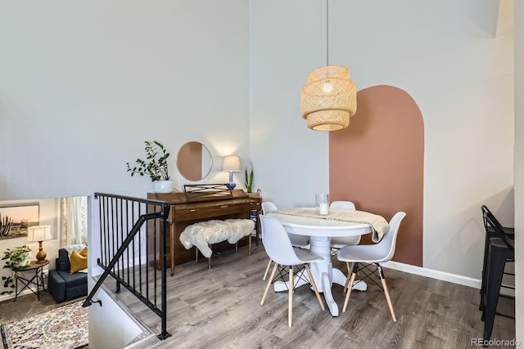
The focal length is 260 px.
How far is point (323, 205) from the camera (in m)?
2.560
